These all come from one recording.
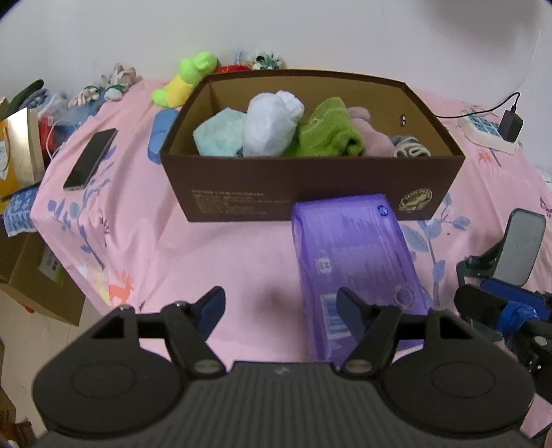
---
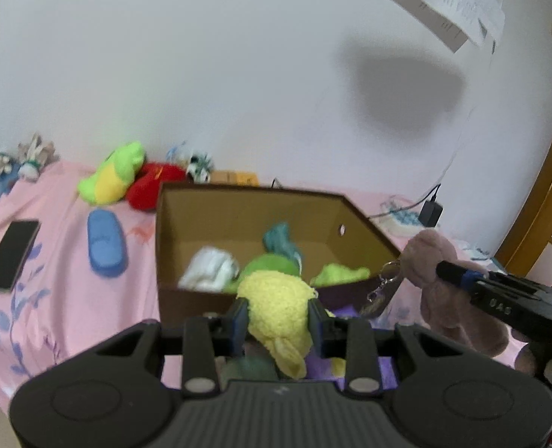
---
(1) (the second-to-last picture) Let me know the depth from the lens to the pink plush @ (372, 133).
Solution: The pink plush @ (372, 133) sits about 24.0 cm away.
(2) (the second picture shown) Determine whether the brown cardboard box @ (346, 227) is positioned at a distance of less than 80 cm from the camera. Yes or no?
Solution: Yes.
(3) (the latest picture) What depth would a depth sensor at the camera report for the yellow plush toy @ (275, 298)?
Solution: Depth: 13.6 cm.
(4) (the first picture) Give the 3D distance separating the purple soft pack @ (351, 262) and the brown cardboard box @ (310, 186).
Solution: About 8.2 cm.
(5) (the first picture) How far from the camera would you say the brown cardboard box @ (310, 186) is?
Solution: The depth is 24.0 cm.
